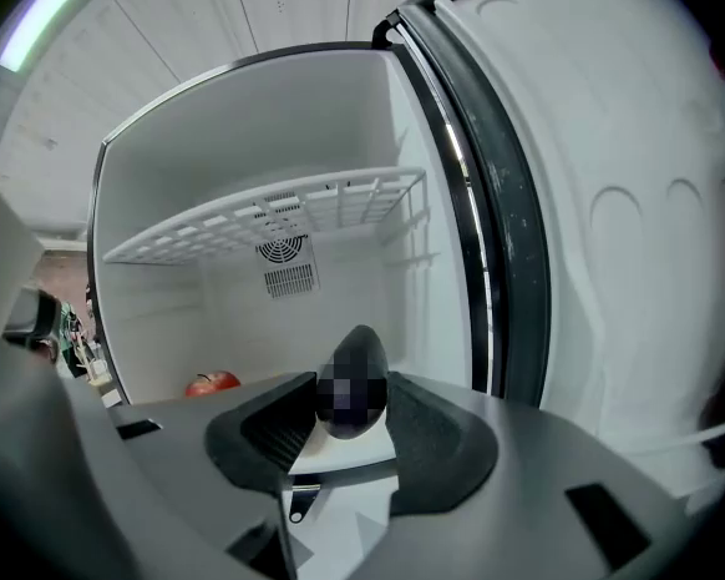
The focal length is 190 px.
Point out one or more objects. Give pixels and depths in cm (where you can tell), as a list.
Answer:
- red apple (213, 384): 18.4 cm
- eggplant (358, 348)

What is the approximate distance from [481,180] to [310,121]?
0.244 meters

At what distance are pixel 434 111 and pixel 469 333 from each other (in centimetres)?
18.3

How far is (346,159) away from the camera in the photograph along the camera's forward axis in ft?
1.000

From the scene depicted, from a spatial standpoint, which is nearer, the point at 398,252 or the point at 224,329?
the point at 398,252

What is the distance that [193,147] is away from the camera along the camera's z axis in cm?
16.6

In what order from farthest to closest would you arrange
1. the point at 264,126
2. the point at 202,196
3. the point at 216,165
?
1. the point at 202,196
2. the point at 216,165
3. the point at 264,126

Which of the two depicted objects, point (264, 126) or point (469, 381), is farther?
point (264, 126)

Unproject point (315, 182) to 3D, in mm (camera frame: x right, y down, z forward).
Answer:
(-35, -82, 129)

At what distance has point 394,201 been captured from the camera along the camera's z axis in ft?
0.657

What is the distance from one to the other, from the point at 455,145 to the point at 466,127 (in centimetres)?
2.2

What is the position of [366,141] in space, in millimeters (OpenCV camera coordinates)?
(9, -225, 240)

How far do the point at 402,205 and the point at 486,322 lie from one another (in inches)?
5.65

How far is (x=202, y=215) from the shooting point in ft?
0.391

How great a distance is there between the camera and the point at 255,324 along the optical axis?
32.0cm

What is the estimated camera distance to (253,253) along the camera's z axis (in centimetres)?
30.6

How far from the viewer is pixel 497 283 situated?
110 mm

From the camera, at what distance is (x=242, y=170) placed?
259 mm
